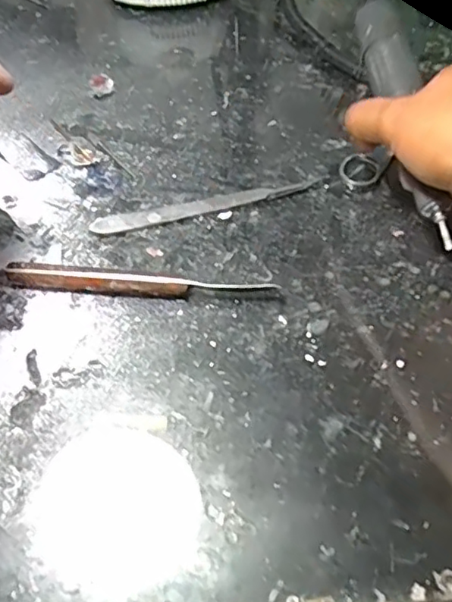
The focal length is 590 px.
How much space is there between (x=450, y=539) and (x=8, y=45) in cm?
43.1

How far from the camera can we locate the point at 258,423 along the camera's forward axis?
25.2 centimetres

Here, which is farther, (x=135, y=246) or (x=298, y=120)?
(x=298, y=120)

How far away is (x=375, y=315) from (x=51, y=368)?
0.506 ft

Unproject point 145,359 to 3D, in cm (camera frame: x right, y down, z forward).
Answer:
(-3.6, 2.6, 26.7)

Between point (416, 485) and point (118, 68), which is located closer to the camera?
point (416, 485)

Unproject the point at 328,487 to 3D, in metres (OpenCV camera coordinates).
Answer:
(0.040, 0.073, 0.237)

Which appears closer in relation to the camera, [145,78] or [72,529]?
[72,529]

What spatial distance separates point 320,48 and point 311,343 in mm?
263

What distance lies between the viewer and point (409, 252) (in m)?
0.316

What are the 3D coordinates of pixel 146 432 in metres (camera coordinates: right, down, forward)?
(-0.033, 0.054, 0.247)

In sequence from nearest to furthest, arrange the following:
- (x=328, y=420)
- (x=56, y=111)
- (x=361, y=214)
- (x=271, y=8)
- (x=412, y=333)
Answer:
1. (x=328, y=420)
2. (x=412, y=333)
3. (x=361, y=214)
4. (x=56, y=111)
5. (x=271, y=8)

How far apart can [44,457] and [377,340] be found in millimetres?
156

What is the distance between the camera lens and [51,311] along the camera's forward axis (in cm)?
28.1

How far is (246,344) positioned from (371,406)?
0.203ft

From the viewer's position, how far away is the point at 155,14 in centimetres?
47.2

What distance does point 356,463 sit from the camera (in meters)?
0.244

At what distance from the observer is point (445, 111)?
25.7 cm

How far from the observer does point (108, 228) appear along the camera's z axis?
0.316 metres

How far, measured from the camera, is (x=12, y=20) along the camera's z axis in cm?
45.7

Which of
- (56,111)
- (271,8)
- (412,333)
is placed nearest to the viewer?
(412,333)

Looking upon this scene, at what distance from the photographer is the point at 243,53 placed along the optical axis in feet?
1.437

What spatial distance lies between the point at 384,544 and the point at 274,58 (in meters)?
0.347
